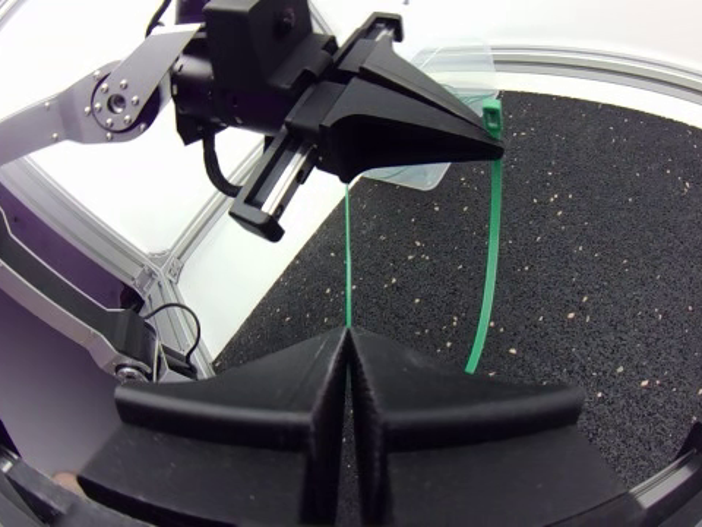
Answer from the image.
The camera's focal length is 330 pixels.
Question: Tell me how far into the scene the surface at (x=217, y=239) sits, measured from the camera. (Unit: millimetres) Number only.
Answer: 667

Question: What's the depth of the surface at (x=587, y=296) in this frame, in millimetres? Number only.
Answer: 232

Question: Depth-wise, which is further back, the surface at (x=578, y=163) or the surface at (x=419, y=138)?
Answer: surface at (x=578, y=163)

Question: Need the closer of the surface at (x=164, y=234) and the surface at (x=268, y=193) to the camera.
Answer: surface at (x=268, y=193)

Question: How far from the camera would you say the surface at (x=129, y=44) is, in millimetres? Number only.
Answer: 467

